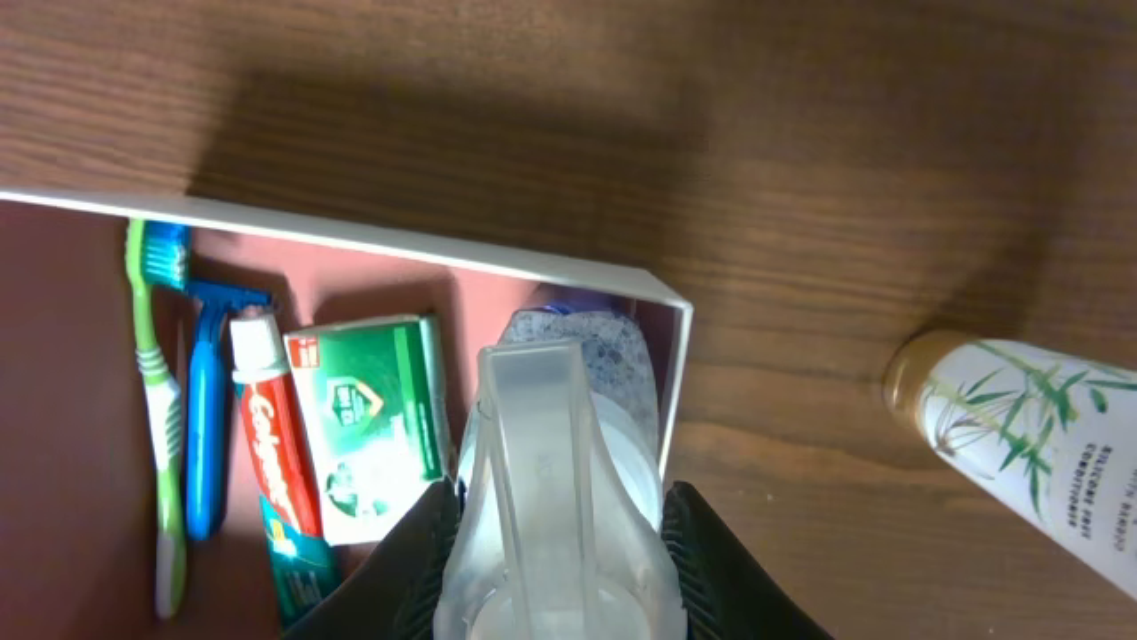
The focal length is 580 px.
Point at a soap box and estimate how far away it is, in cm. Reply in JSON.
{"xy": [365, 363], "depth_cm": 21.0}
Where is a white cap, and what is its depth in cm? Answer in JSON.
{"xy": [254, 335], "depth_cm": 22.0}
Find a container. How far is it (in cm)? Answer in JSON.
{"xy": [341, 272], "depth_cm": 23.2}
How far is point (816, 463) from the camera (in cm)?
24.6
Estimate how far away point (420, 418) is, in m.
0.213
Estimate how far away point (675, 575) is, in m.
0.074
